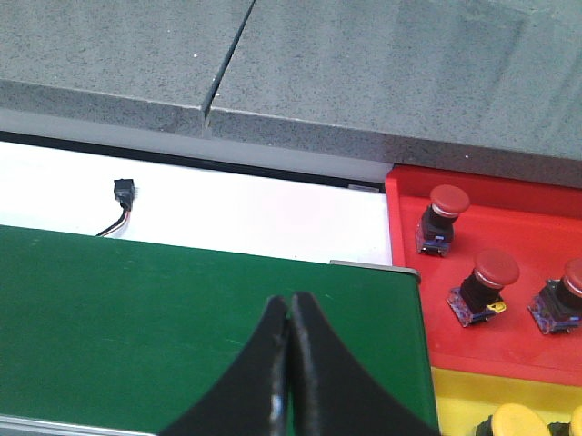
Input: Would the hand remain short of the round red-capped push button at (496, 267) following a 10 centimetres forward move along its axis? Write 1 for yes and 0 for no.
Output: 1
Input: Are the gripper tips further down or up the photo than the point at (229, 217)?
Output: Down
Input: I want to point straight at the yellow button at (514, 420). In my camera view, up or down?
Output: Down
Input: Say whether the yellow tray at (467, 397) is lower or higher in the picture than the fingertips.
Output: Lower
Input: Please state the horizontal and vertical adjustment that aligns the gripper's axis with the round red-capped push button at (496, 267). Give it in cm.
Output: 17.2 centimetres to the right; 11.1 centimetres down
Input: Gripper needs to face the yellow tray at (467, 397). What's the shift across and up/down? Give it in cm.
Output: 14.6 centimetres to the right; 21.0 centimetres down
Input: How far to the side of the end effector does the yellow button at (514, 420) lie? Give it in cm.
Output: 14.4 centimetres to the right
